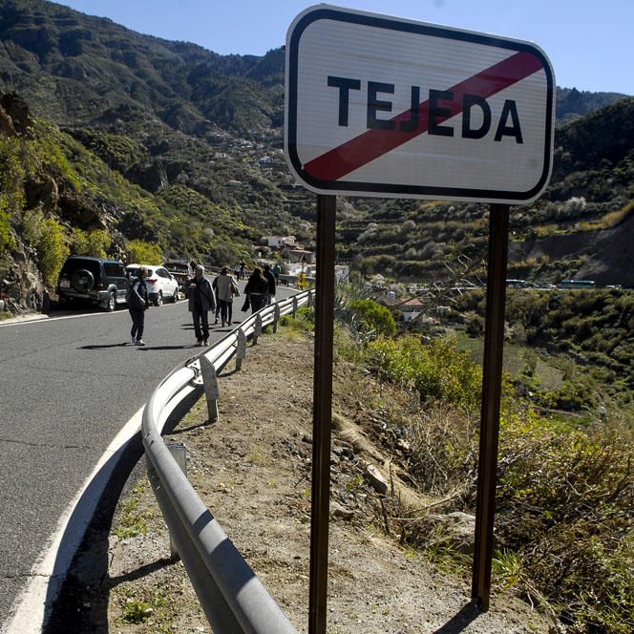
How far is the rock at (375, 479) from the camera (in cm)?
524.2
